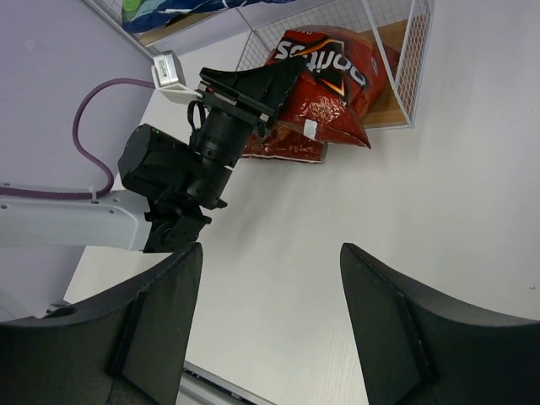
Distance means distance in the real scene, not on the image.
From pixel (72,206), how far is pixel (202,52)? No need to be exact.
0.66 m
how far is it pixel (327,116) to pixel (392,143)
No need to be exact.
0.13 m
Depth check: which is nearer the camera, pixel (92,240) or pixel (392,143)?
pixel (92,240)
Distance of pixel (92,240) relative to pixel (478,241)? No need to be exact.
0.41 m
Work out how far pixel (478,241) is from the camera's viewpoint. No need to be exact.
0.34 m
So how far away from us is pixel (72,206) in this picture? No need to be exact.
0.33 m
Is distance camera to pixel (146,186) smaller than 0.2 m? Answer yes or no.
no
